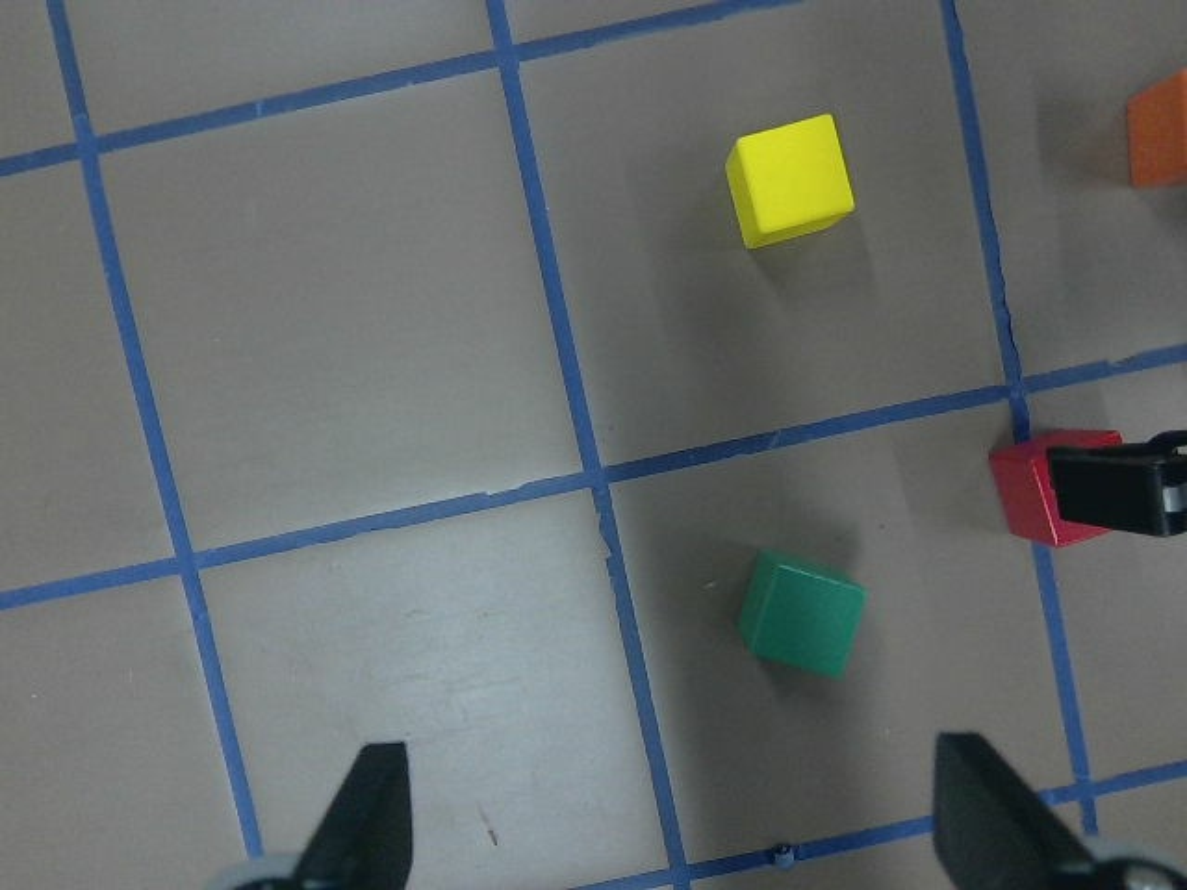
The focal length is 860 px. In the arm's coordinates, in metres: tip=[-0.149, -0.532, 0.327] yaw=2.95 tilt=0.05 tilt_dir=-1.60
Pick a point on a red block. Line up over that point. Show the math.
Red block: at (1021, 468)
Where the gripper would land: (626, 516)
Offset right in the image ≈ 0.208 m
Offset up in the image ≈ 0.029 m
Image right, in the arm's axes = (cos(yaw), sin(yaw)) = (cos(2.95), sin(2.95)) = (-0.982, 0.190)
Image up, in the arm's axes = (-sin(yaw), cos(yaw)) = (-0.190, -0.982)
Move = offset right × image right + offset up × image up = 0.208 × (-0.982, 0.190) + 0.029 × (-0.190, -0.982) = (-0.210, 0.011) m
Target = tip + move = (-0.149, -0.532) + (-0.210, 0.011) = (-0.359, -0.521) m
Length of the move = √((-0.210)² + 0.011²) = 0.210 m
Lined up to begin with (within 0.02 m)? 0.210 ≥ 0.02, so no
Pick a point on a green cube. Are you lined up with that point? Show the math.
Green cube: at (802, 612)
Where the gripper would land: (626, 516)
Offset right in the image ≈ 0.090 m
Offset up in the image ≈ -0.044 m
Image right, in the arm's axes = (cos(yaw), sin(yaw)) = (cos(2.95), sin(2.95)) = (-0.982, 0.190)
Image up, in the arm's axes = (-sin(yaw), cos(yaw)) = (-0.190, -0.982)
Move = offset right × image right + offset up × image up = 0.090 × (-0.982, 0.190) + (-0.044) × (-0.190, -0.982) = (-0.080, 0.060) m
Target = tip + move = (-0.149, -0.532) + (-0.080, 0.060) = (-0.229, -0.472) m
Length of the move = √((-0.080)² + 0.060²) = 0.100 m
Lined up (within 0.02 m)? 0.100 ≥ 0.02, so no
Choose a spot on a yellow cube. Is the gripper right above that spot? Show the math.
Yellow cube: at (785, 171)
Where the gripper would land: (626, 516)
Offset right in the image ≈ 0.079 m
Offset up in the image ≈ 0.180 m
Image right, in the arm's axes = (cos(yaw), sin(yaw)) = (cos(2.95), sin(2.95)) = (-0.982, 0.190)
Image up, in the arm's axes = (-sin(yaw), cos(yaw)) = (-0.190, -0.982)
Move = offset right × image right + offset up × image up = 0.079 × (-0.982, 0.190) + 0.180 × (-0.190, -0.982) = (-0.112, -0.162) m
Target = tip + move = (-0.149, -0.532) + (-0.112, -0.162) = (-0.261, -0.694) m
Length of the move = √((-0.112)² + (-0.162)²) = 0.197 m
Lined up (within 0.02 m)? 0.197 ≥ 0.02, so no
